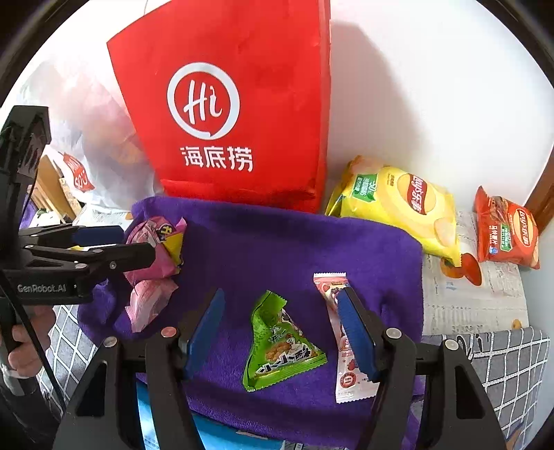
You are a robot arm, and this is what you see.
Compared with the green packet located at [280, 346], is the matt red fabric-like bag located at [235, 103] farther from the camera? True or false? True
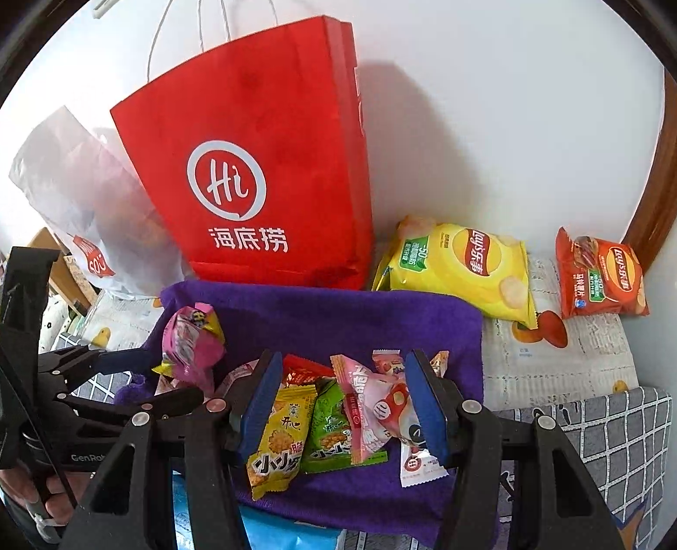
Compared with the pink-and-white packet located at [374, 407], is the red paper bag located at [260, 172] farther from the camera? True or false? True
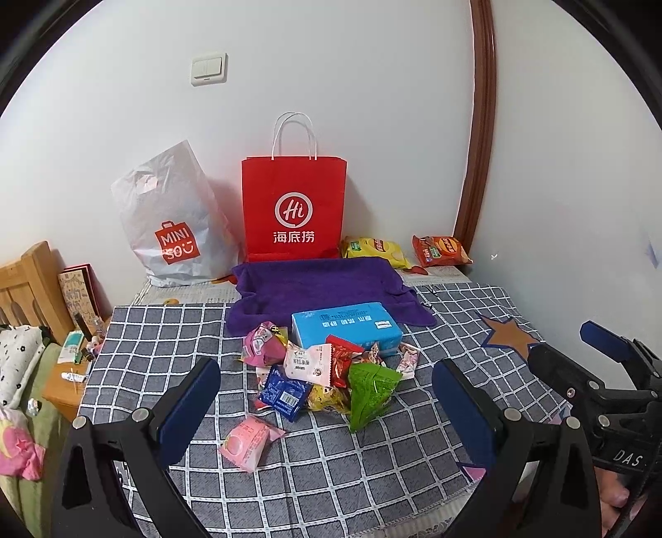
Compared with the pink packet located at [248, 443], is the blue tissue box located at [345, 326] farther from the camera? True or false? True
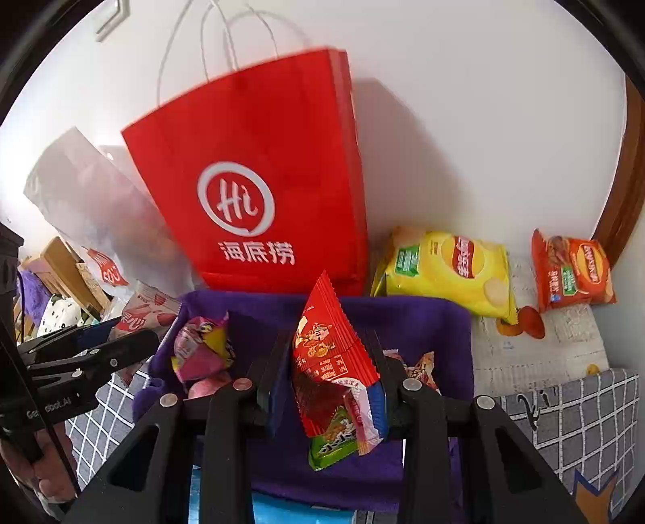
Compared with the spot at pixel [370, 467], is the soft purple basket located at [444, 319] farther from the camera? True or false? True
